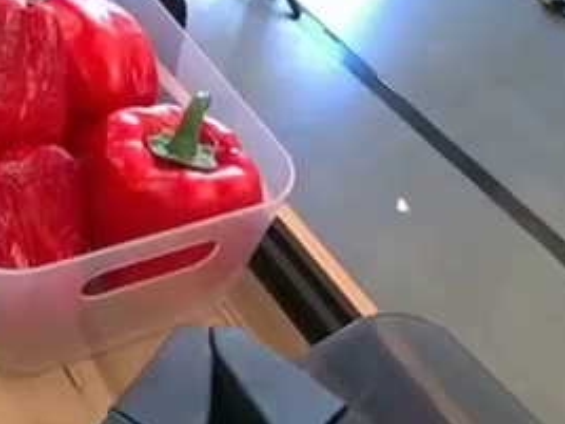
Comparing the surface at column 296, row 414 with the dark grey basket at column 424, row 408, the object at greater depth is the dark grey basket at column 424, row 408.
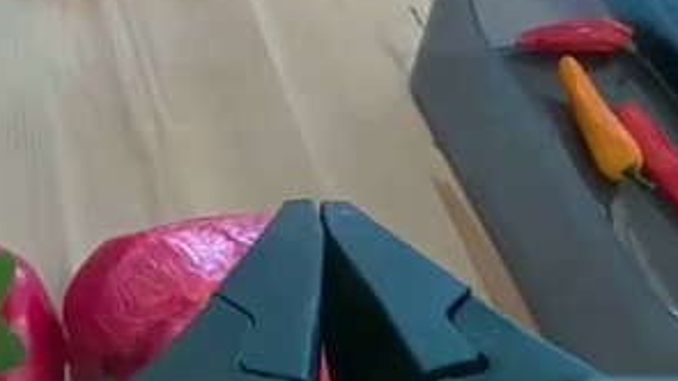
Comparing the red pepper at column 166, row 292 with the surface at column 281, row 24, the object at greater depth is the surface at column 281, row 24.
